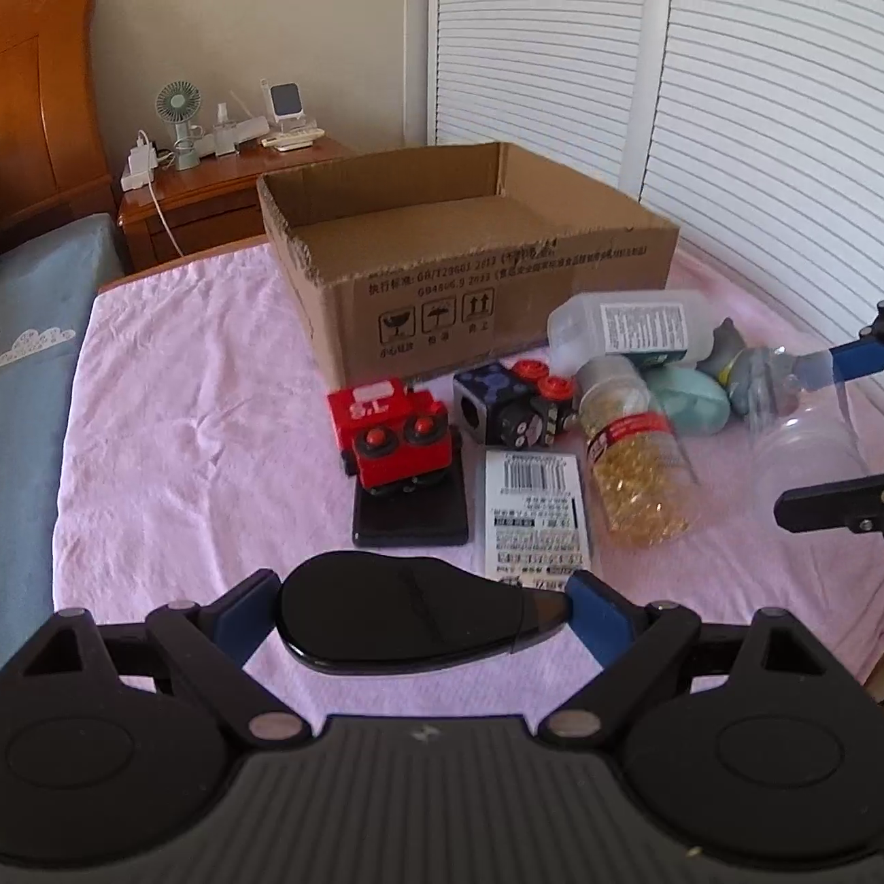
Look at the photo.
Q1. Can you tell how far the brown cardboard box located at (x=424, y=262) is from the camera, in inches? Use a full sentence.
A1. The brown cardboard box located at (x=424, y=262) appears at a camera distance of 9.4 inches.

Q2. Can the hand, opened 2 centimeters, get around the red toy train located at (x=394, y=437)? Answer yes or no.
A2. no

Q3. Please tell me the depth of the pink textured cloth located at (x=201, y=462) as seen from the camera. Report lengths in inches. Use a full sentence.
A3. The depth of the pink textured cloth located at (x=201, y=462) is 10.0 inches.

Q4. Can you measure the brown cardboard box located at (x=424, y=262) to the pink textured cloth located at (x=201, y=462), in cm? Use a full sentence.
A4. As the crow flies, the brown cardboard box located at (x=424, y=262) to the pink textured cloth located at (x=201, y=462) is 15.6 centimeters.

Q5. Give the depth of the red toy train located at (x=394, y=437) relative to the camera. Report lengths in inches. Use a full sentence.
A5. The distance between the lens and the red toy train located at (x=394, y=437) is 8.4 inches.

